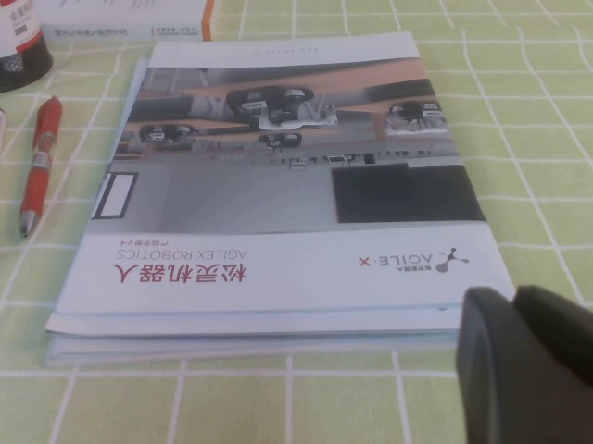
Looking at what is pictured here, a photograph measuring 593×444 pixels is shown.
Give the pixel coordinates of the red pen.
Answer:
[40, 162]

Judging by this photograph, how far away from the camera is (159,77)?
0.424 metres

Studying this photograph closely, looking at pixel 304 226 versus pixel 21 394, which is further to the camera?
pixel 304 226

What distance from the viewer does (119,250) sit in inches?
11.38

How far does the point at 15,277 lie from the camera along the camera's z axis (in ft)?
0.954

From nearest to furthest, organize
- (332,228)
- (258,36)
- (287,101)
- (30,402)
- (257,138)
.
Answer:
(30,402) < (332,228) < (257,138) < (287,101) < (258,36)

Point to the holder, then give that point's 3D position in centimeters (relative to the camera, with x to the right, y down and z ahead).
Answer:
(20,47), at (-20.2, -13.7, 42.5)

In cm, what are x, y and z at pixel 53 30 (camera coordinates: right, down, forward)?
(-20.2, -16.9, 48.3)

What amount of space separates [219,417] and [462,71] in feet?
1.121

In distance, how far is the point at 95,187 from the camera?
1.130 feet

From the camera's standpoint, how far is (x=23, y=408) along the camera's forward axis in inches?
9.33

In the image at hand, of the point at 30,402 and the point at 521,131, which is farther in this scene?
the point at 521,131

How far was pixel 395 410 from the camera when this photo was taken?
235 mm

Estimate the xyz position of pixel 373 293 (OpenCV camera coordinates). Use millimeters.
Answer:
(41, 32, 270)

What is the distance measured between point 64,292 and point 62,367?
0.037m

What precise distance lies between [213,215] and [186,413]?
0.113 m

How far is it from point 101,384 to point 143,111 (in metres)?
0.207

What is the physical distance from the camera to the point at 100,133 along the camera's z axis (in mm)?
386

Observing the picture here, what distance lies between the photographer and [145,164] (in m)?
0.342
